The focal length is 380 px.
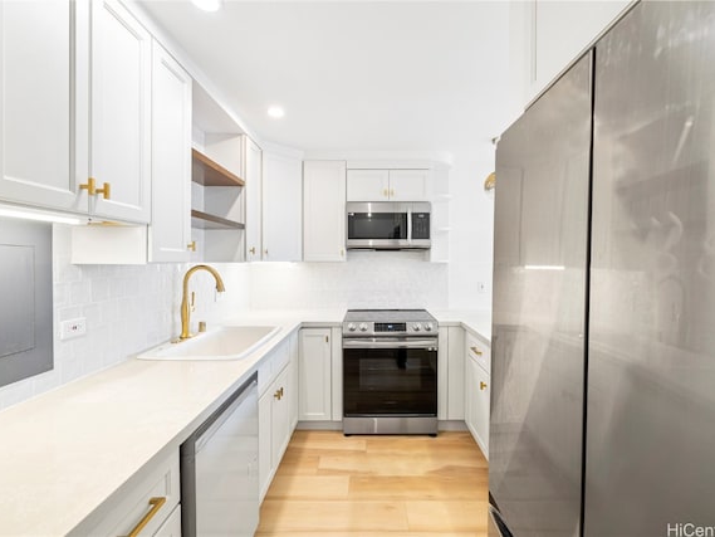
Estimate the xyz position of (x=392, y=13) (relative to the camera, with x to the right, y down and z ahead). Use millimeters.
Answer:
(140, -1000, 1468)

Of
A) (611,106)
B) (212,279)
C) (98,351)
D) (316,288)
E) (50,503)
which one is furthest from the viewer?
(316,288)

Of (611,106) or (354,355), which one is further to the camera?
(354,355)

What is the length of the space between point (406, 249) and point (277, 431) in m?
1.84

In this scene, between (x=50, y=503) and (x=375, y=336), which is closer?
(x=50, y=503)

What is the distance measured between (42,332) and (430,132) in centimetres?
257

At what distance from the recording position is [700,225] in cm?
38

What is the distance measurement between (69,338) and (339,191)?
2.34m

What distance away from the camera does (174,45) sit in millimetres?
1671

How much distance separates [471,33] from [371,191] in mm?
1859

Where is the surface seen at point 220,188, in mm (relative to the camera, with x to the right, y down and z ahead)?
(-967, -570, 2690)

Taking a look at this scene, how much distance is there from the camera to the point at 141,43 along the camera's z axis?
1450 mm

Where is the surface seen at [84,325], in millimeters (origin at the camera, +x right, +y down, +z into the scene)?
(-1095, 228, 1543)

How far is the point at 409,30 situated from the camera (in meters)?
1.57

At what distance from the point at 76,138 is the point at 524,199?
48.8 inches

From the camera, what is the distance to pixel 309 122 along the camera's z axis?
2662mm

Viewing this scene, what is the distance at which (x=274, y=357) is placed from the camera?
230 cm

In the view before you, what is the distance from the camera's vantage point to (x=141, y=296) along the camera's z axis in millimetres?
1952

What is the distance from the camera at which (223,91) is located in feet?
7.13

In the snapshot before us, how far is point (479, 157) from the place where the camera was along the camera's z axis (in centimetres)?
352

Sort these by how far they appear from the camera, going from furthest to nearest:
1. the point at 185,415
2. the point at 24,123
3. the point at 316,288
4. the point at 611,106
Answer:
the point at 316,288 > the point at 185,415 > the point at 24,123 > the point at 611,106

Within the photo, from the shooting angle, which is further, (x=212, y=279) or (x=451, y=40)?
(x=212, y=279)

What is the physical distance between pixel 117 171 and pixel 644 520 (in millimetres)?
1584
